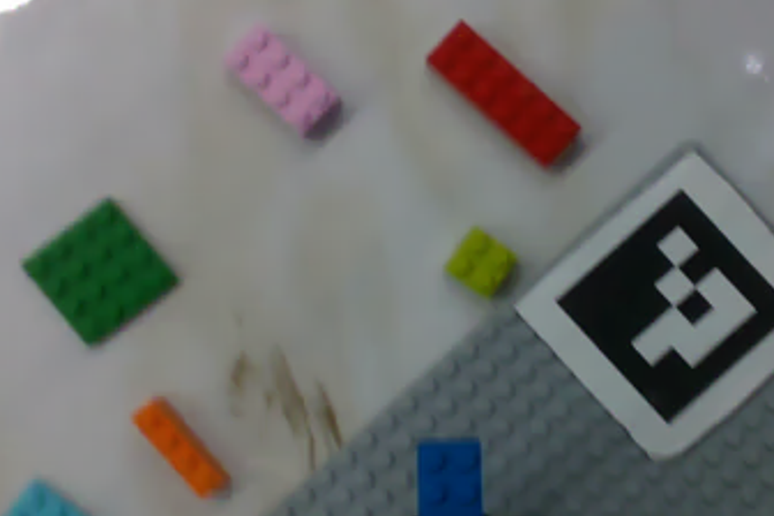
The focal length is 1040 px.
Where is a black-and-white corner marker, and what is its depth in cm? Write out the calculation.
Position in the image: (678, 305)
Endpoints: (588, 389), (765, 228)
Apparent span = √((765 - 588)² + (389 - 228)²) = 239 px
True span ≈ 7.1 cm
Depth = focal length · true span / apparent span = 1040 · 7.1 / 239 = 30.9 cm
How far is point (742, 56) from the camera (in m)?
0.311
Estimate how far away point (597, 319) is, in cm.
30.7
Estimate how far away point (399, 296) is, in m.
0.306
